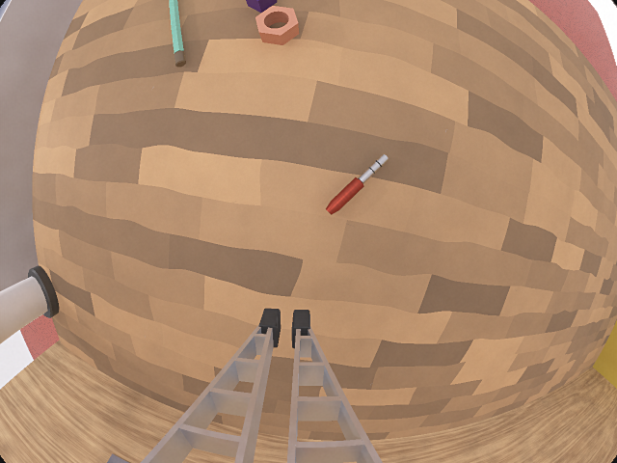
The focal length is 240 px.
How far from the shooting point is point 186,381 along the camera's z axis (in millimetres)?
231

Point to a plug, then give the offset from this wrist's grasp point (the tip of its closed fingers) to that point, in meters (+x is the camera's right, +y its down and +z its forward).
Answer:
(355, 186), offset (0.047, -0.084, 0.042)

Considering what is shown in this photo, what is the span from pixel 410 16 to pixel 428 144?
5.28 inches

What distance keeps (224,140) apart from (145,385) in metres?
0.354

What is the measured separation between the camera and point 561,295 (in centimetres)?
20.7

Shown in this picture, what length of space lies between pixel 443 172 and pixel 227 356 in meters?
0.277

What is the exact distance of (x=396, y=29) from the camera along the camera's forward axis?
0.150 meters

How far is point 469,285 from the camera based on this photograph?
0.654ft

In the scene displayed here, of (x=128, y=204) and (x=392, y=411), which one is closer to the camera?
(x=128, y=204)

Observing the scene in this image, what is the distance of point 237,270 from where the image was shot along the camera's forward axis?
19.7 cm

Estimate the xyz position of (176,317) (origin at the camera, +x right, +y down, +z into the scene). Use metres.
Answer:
(-0.137, 0.090, 0.209)

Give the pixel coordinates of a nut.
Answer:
(277,17)

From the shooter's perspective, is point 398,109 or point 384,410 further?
point 384,410

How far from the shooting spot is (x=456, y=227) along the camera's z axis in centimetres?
18.7

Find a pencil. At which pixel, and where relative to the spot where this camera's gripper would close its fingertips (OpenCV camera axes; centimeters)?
[176,34], offset (-11.0, -23.4, 1.2)

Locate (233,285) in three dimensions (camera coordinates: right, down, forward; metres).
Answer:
(-0.066, 0.048, 0.200)

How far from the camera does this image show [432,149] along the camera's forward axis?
0.173 m

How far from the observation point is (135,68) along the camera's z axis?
6.12 inches

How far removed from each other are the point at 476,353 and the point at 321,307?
0.221 m
